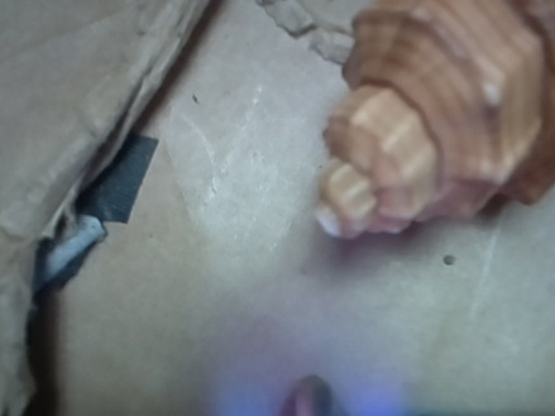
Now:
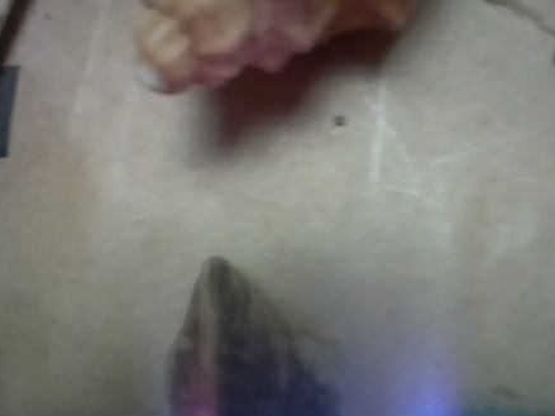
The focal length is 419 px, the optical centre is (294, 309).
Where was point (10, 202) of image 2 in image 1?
[119, 266]
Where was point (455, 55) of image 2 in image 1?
out of view
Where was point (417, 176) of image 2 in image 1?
[510, 325]
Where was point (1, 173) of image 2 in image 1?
[115, 237]
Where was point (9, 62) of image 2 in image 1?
[148, 133]
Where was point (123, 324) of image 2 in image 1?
[204, 406]
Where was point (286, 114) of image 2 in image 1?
[401, 245]
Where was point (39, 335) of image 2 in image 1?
[118, 399]
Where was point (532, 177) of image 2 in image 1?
out of view
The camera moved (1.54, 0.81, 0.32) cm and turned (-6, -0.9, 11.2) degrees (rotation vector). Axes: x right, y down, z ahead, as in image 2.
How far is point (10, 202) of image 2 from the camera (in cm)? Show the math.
In image 1: (119, 266)
Lens distortion: too large to triangulate
Estimated depth ≈ 6.0 cm
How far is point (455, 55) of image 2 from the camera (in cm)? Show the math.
In image 1: out of view, so can't triangulate
Estimated depth ≈ 5.5 cm
